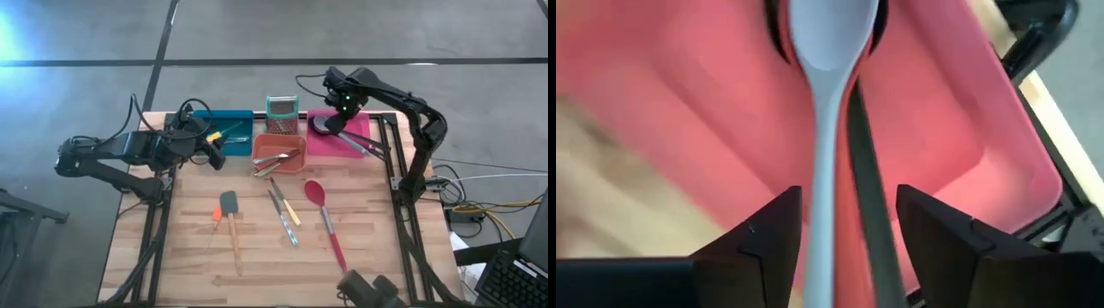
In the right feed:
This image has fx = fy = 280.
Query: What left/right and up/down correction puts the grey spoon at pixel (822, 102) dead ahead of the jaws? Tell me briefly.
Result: Move the gripper 1.4 cm left and 2.5 cm up.
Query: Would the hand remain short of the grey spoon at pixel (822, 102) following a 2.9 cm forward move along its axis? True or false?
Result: true
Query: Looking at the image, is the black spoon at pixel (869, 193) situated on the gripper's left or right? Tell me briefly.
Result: Easy: right.
